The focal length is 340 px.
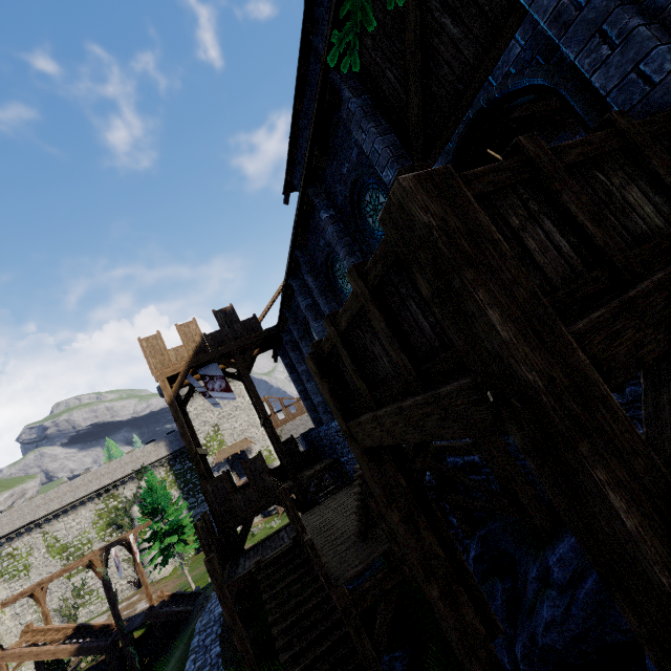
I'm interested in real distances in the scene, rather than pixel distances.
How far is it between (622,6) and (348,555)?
1006 centimetres

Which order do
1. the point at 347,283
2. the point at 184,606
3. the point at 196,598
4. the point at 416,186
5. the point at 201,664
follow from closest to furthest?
1. the point at 416,186
2. the point at 347,283
3. the point at 201,664
4. the point at 184,606
5. the point at 196,598

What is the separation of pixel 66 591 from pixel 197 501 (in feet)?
55.2

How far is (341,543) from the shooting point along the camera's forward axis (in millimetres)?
9258

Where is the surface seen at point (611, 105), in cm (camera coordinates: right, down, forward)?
(274, -228, 332)

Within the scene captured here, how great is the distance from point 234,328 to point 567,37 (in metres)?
17.6

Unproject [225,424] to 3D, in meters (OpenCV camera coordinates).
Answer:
(-15.87, 12.83, 48.59)

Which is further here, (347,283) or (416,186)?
(347,283)

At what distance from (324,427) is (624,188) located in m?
18.4

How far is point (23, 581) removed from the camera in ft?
133

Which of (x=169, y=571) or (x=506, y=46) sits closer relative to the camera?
(x=506, y=46)

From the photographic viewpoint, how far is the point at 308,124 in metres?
14.3

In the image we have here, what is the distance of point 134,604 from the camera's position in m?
36.9

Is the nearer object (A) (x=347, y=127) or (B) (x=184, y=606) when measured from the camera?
(A) (x=347, y=127)

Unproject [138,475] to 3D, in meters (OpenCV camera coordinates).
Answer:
(-27.17, 19.35, 46.38)

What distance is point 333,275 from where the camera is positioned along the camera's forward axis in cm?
1095

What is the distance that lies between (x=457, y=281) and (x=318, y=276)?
33.8 feet

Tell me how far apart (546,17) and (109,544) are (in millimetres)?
29457

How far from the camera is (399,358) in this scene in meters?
2.54

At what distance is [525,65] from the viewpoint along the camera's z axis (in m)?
3.83

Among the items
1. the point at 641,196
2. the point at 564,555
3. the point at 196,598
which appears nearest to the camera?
the point at 641,196

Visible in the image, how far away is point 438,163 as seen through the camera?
5.40m

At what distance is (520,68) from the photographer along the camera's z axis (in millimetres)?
3885
